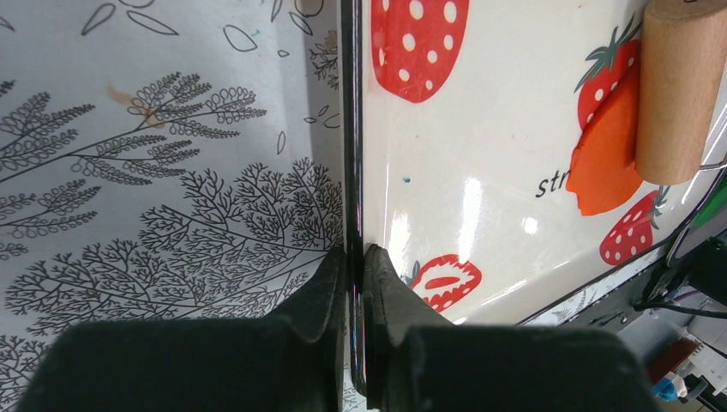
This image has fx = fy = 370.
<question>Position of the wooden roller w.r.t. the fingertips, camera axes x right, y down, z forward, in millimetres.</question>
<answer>(139, -98, 7)</answer>
